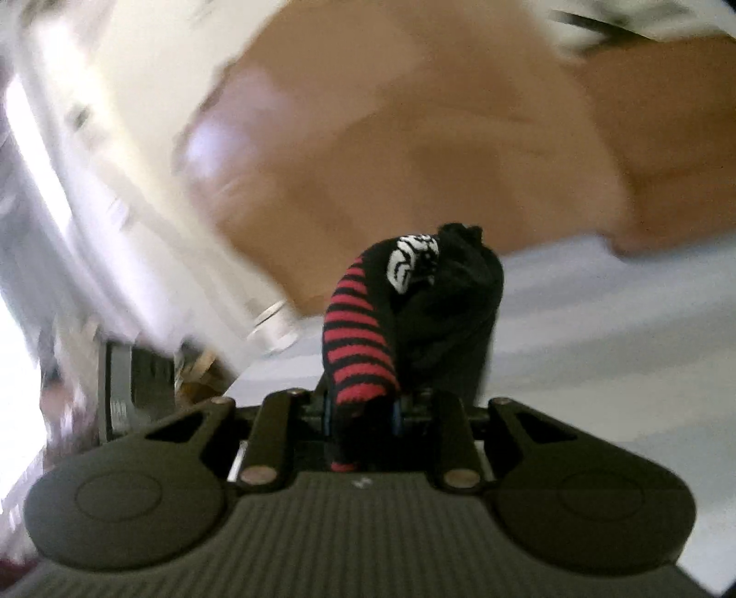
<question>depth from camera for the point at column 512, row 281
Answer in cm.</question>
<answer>47.2</answer>
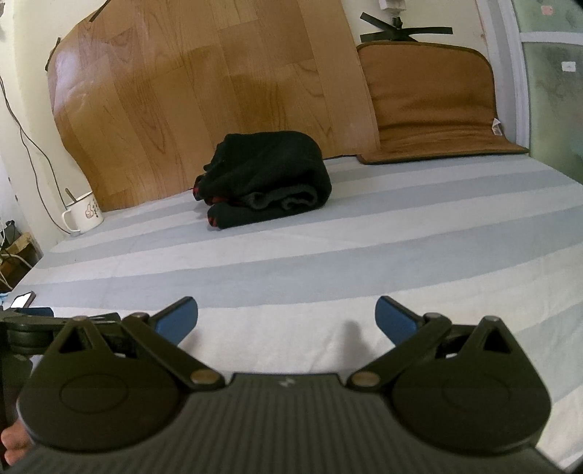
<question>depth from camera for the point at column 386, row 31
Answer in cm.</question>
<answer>42.0</answer>
